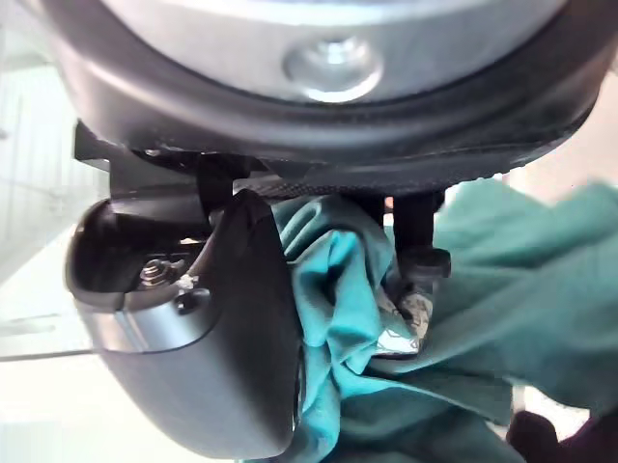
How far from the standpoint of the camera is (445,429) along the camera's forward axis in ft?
0.405

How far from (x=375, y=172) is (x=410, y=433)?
0.114 m

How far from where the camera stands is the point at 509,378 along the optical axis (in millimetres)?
137

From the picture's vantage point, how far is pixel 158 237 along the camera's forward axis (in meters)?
0.061

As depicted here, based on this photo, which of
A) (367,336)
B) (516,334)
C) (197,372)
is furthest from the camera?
(516,334)

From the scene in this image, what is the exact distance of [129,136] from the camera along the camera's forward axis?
0.169 feet

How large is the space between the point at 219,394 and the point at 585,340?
0.173m

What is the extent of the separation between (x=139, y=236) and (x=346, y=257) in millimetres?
58

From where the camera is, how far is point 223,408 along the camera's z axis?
0.064m

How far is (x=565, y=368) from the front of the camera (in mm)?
141

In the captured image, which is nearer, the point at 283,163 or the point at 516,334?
the point at 283,163

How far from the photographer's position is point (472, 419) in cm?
12.6

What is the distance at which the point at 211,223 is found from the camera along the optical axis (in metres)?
0.061

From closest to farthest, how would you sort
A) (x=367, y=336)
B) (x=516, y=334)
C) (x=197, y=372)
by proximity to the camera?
1. (x=197, y=372)
2. (x=367, y=336)
3. (x=516, y=334)

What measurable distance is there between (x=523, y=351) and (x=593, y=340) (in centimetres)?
3.7

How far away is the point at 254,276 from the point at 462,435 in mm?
120

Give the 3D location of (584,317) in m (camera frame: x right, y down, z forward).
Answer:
(0.134, 0.041, 0.143)

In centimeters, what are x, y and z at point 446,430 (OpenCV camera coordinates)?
(5.6, 8.3, 12.3)

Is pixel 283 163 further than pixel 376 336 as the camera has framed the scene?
No

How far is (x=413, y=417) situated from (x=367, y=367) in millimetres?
36

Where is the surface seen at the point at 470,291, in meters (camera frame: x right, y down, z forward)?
(0.082, 0.030, 0.154)

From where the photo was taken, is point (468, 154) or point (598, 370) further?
point (598, 370)

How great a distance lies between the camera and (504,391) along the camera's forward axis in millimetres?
132
